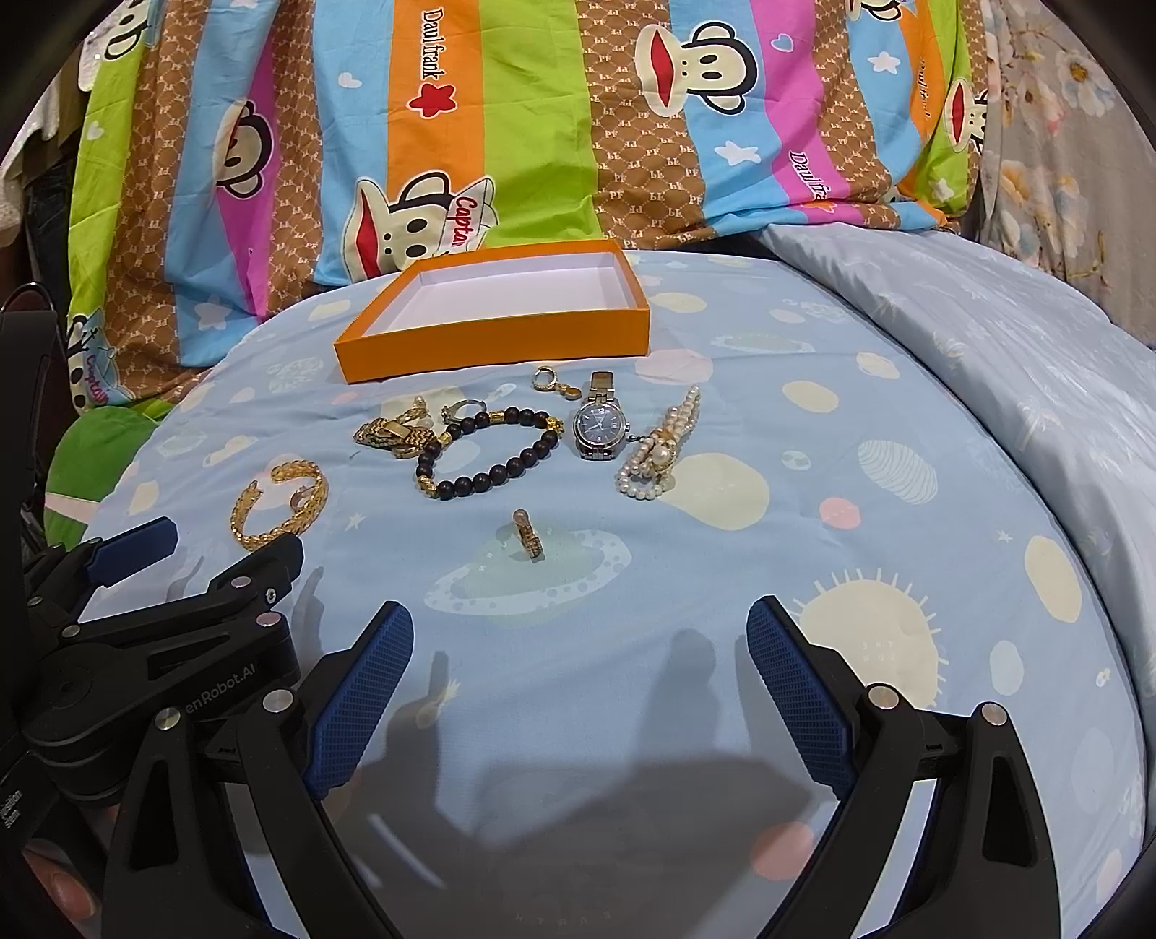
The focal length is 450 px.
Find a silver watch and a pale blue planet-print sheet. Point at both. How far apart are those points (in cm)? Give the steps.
Silver watch: at (600, 422), depth ≈ 20.7 cm
Pale blue planet-print sheet: at (584, 760), depth ≈ 11.1 cm
Difference across the image ≈ 10.9 cm
Depth difference = 20.7 - 11.1 = 9.6 cm
Distance = √(difference across the image² + depth difference²) = √(10.9² + 9.6²) = 14.5 cm
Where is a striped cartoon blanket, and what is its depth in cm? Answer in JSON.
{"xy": [491, 118], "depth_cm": 44.8}
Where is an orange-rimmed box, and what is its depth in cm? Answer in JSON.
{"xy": [503, 301], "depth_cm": 36.2}
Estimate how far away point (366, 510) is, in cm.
18.9
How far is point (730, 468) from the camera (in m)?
0.193
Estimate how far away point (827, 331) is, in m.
0.302
